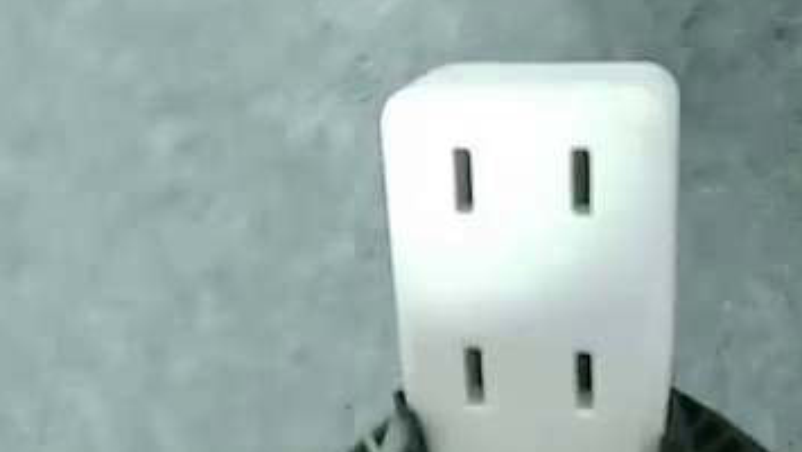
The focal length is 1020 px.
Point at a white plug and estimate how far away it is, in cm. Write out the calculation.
Pixel: (529, 172)
Opposite edges: (396, 302), (672, 302)
Apparent size = 672 - 396 = 276 px
True size ≈ 3.0 cm
Depth = focal length * true size / apparent size = 1020 * 3.0 / 276 = 11.1 cm
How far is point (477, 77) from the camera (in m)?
0.107
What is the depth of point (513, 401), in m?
0.115
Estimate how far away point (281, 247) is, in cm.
20.6
